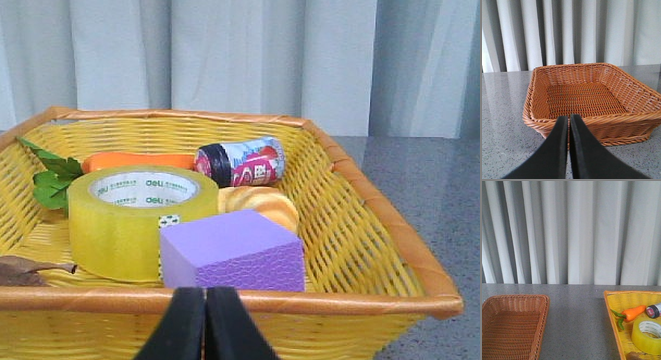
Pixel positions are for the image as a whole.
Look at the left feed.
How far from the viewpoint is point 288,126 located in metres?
0.575

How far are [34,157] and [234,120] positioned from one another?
211mm

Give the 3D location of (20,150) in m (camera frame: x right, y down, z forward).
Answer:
(-0.184, -0.025, 0.441)

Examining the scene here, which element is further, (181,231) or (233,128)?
(233,128)

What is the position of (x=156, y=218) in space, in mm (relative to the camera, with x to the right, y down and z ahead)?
(-53, 24, 336)

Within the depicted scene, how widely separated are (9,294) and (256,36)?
0.556 meters

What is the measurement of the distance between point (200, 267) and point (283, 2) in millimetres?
537

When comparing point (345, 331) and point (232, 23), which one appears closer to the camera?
point (345, 331)

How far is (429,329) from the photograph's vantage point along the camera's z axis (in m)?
0.333

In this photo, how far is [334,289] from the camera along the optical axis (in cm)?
32.8

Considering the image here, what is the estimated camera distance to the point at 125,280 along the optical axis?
0.348 meters

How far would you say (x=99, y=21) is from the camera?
26.53 inches

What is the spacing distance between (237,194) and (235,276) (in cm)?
17.4

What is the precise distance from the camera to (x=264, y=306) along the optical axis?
214mm

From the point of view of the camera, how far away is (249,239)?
0.273 m

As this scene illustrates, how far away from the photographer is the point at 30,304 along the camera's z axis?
0.202m
